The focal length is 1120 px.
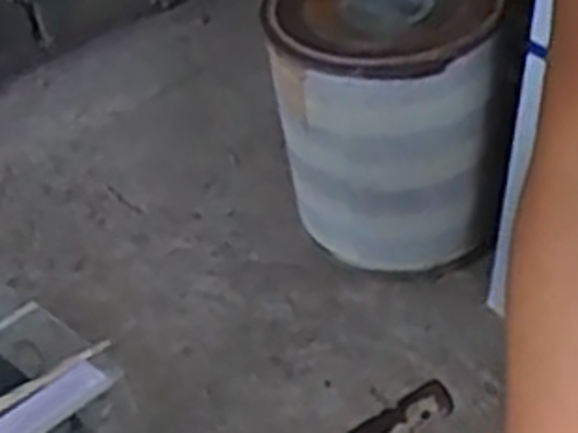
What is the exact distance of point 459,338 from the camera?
1.810 m

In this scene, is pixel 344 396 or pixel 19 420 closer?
pixel 19 420

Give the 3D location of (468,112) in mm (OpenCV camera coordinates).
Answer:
(287, -166, 1770)

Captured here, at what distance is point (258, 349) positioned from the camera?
1.872 m

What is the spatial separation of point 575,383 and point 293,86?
1.374 meters

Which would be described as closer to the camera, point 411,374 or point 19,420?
point 19,420

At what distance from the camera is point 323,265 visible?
203.9 cm

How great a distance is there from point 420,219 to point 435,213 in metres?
0.027

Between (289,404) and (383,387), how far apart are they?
152mm

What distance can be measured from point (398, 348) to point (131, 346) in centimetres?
43.9

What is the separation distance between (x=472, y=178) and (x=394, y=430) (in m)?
1.166

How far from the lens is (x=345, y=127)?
175.0 cm

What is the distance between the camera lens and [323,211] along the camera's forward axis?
1829 mm

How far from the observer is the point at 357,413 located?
1.771 metres

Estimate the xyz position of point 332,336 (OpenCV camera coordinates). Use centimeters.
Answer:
(7.5, 20.4, 189.6)

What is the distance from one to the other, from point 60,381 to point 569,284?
18.82 inches

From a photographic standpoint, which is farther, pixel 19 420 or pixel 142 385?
pixel 142 385

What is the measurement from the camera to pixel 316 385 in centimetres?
180.1

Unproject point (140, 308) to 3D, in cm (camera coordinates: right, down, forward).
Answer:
(-24.9, 15.8, 196.3)

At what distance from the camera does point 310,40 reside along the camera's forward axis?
183.5cm

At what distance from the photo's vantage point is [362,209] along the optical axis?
1846 millimetres
